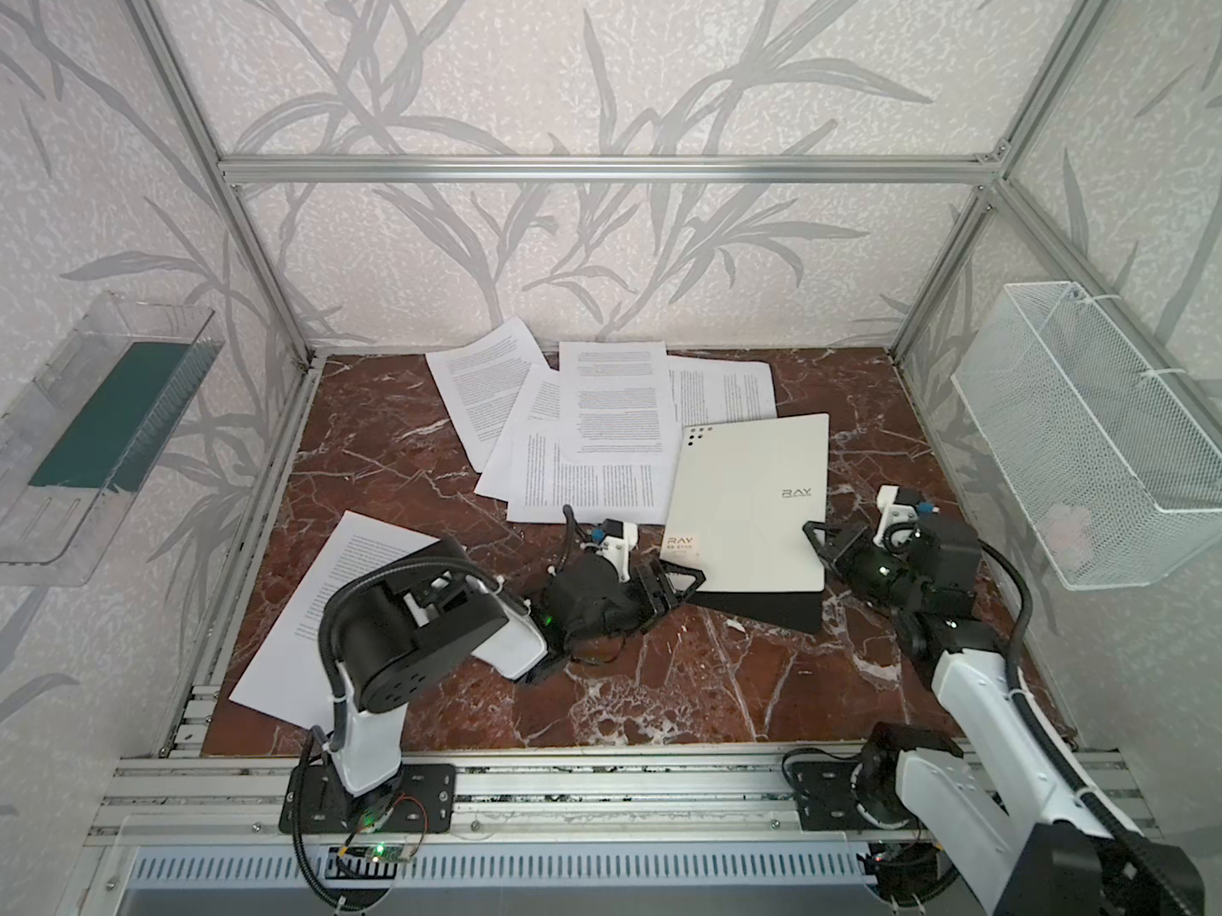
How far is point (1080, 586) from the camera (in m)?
0.724
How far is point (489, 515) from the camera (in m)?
1.010
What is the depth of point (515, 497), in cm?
102.9
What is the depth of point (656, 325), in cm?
124.0
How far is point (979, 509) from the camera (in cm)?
106.3
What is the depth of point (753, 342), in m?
1.283
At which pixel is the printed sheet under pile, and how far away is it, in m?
(533, 399), 1.159 m
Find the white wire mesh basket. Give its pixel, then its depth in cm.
(1104, 485), 78.9 cm
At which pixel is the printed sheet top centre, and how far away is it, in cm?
(613, 398), 116.3 cm
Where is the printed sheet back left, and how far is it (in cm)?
(481, 371), 121.5 cm
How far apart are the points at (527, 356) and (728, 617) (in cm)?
59.8
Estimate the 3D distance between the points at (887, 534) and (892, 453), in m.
0.388
